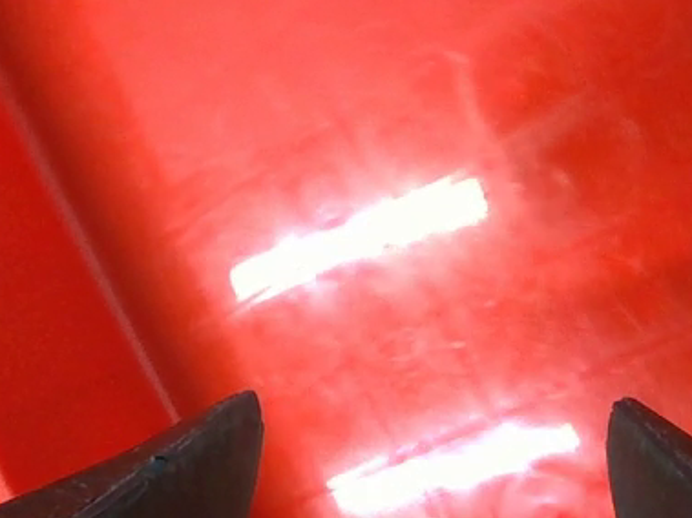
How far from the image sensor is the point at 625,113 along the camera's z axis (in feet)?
0.700

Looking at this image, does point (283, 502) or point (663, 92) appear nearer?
point (663, 92)

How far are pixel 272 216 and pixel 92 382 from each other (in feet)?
0.309

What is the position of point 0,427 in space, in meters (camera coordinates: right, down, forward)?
(-0.114, 0.057, 0.253)

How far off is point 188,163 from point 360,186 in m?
0.072

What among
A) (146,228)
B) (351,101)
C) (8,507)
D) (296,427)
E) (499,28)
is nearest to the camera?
(8,507)

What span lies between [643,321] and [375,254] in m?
0.095

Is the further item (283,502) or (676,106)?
(283,502)

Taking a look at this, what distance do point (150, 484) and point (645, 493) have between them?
0.247ft

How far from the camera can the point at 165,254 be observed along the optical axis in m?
0.299

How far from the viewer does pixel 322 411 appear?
0.897ft

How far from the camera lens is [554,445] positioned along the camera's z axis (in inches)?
9.19

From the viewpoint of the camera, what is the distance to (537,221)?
0.229 m

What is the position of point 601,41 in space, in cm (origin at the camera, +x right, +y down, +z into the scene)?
(7.7, -6.6, 21.5)

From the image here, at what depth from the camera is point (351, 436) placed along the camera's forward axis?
269 millimetres

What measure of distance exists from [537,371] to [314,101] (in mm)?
122

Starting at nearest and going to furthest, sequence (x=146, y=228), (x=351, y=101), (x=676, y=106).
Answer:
(x=676, y=106), (x=351, y=101), (x=146, y=228)

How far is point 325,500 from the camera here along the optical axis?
0.277 m

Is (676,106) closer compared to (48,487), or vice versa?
(48,487)

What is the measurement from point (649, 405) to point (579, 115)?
0.312ft

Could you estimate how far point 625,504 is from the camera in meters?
0.121

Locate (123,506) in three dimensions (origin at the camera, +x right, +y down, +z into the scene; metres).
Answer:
(-0.028, 0.031, 0.093)

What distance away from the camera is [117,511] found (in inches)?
3.61
